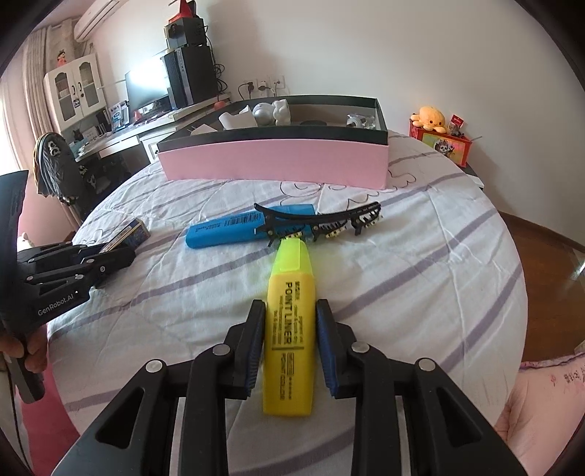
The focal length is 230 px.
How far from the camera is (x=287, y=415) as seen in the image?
7.9 centimetres

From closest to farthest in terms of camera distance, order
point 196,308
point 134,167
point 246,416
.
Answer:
point 246,416 → point 196,308 → point 134,167

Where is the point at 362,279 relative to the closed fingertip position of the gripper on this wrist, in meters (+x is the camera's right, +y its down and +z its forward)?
(0.043, -0.019, 0.001)

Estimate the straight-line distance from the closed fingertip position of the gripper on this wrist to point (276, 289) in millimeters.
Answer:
23

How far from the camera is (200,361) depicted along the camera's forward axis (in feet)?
0.23

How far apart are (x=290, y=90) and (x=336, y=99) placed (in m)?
1.01

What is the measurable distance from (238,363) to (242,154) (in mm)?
208

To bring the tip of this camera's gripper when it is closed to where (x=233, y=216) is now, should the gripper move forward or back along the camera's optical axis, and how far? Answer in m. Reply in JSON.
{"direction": "forward", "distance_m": 0.043}

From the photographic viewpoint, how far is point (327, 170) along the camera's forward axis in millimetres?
207

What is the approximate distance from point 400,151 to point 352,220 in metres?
0.19

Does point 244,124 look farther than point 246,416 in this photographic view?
Yes

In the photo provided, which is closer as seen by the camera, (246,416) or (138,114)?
(246,416)

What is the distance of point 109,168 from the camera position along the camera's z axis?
4.463 ft

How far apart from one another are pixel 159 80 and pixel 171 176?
1465mm

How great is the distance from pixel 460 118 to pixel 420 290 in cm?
139.1

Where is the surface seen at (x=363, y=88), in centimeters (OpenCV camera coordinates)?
(41.9, -89.9, 96.2)

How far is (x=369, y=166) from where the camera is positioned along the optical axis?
19.0 centimetres

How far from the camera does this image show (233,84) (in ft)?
3.69

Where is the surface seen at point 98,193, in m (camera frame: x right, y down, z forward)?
(-1.475, -0.447, 1.247)

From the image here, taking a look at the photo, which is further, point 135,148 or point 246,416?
point 135,148

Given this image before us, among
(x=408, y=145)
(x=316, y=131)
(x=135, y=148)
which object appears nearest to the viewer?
(x=316, y=131)

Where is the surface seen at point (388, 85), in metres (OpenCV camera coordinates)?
(0.550, -0.906, 0.897)

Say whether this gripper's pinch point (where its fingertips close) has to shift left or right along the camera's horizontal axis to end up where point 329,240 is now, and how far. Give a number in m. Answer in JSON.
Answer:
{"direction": "right", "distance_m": 0.028}

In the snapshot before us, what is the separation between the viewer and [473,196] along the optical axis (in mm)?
180

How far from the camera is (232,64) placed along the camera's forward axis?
3.352ft

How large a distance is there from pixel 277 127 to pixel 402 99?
121.8cm

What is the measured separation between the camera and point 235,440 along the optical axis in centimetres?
7.3
